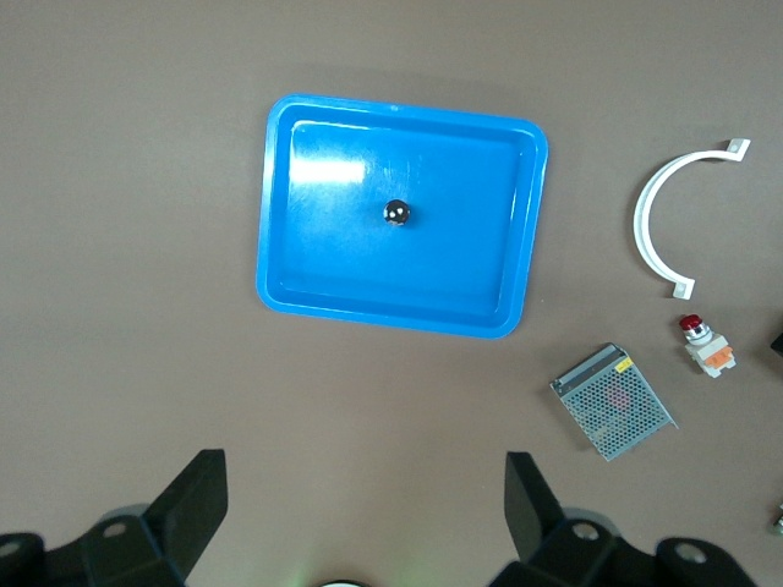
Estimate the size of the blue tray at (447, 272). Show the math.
Physical size ≈ 33.1 cm
Opposite edges: (262, 200), (533, 232)
Size in the image = √((533 - 262)² + (232 - 200)²) = 273 px
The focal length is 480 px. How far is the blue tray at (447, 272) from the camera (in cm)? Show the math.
Depth = focal length · physical size / size in the image = 480 · 33.1 / 273 = 58.2 cm
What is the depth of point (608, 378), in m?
0.586
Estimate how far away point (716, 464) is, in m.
0.644
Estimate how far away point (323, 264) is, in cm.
61.4
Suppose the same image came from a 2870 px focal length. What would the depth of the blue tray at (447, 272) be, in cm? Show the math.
Depth = focal length · physical size / size in the image = 2870 · 33.1 / 273 = 348.0 cm
